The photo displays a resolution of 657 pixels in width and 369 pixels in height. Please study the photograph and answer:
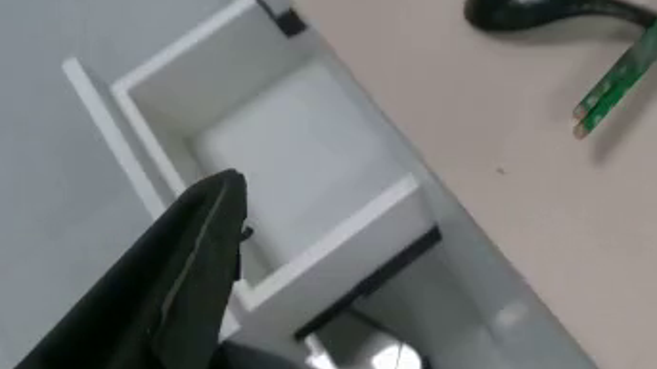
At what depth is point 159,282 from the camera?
0.096 meters

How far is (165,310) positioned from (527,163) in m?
0.272

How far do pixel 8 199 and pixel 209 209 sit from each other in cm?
142.3

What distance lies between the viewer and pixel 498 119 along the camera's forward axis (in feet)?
1.120

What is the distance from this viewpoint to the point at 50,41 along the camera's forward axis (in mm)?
1488

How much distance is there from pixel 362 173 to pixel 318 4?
0.406 m

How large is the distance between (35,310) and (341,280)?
2.701 ft

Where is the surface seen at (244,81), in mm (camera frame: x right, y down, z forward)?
(-102, -131, 834)

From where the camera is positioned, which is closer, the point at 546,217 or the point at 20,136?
the point at 546,217

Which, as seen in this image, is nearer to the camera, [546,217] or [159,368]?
[159,368]

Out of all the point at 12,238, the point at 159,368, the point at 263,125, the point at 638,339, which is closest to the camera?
the point at 159,368

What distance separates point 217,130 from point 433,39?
0.530 m

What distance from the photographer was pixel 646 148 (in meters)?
0.320

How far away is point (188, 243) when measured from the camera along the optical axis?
0.341ft

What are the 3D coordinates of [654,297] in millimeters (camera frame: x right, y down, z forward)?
(163, 57, 291)

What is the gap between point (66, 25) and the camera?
1.488 m

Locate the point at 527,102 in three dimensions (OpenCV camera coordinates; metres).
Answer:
(0.112, -0.047, 0.343)

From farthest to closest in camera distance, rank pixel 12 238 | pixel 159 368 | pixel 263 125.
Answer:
1. pixel 12 238
2. pixel 263 125
3. pixel 159 368

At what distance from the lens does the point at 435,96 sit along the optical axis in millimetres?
353

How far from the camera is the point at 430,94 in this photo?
0.354 meters

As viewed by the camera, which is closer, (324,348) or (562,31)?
(562,31)

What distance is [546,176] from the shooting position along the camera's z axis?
32.4cm

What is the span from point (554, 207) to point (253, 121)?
580mm
